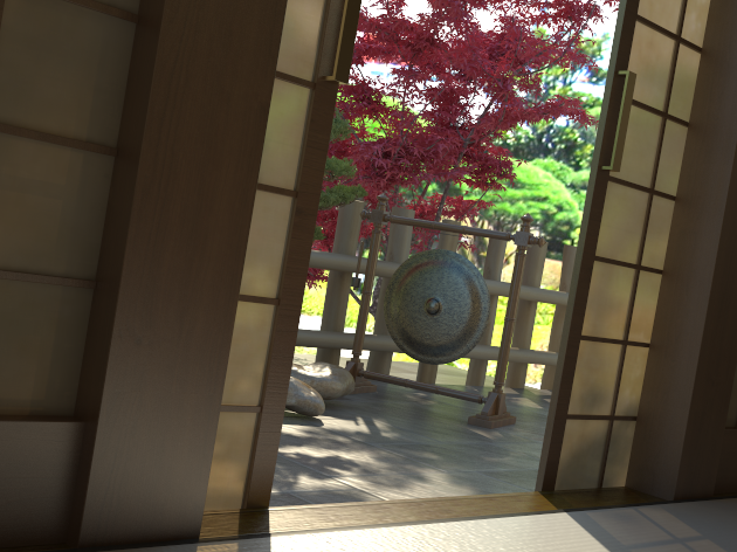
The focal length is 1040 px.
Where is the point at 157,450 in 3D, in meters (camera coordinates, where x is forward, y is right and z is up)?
(2.00, -0.40, -0.33)

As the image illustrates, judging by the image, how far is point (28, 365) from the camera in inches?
75.4

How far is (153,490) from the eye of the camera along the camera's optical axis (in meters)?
2.01

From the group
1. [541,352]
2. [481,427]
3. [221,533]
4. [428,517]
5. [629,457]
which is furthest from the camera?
[541,352]

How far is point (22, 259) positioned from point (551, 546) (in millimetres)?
1359

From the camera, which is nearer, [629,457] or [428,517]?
[428,517]

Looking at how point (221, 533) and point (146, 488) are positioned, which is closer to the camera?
point (146, 488)

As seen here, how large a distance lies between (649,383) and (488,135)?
400 centimetres

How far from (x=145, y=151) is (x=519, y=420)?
382cm

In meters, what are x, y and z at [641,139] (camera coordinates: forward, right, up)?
(3.26, 0.87, 0.43)

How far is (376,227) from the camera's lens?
17.9 feet

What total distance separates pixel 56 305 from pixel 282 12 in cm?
71

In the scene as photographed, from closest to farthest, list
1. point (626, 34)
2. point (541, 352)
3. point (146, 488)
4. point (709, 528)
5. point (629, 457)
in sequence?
point (146, 488), point (709, 528), point (626, 34), point (629, 457), point (541, 352)

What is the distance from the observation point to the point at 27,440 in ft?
6.16

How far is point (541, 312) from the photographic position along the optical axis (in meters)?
10.3

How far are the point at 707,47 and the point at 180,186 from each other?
83.4 inches

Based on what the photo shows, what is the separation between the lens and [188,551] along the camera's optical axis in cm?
198

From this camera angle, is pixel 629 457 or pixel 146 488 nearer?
pixel 146 488

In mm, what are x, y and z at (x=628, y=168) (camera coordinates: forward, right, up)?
(3232, 820, 338)

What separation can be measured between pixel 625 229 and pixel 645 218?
0.11m

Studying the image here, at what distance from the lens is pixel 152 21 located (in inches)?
75.8

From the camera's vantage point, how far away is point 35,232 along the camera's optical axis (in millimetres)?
1893

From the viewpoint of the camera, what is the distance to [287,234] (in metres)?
2.39
